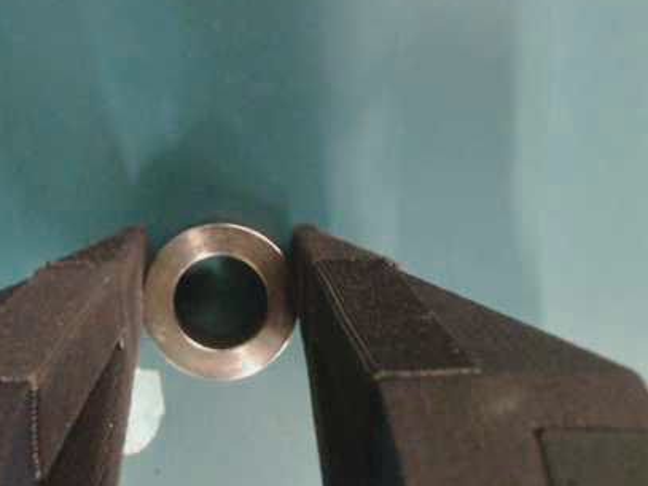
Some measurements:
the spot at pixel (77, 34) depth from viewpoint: 142 mm
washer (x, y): (222, 300)
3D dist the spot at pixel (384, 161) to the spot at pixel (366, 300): 46 mm
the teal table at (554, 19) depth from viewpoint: 149 mm
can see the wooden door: N
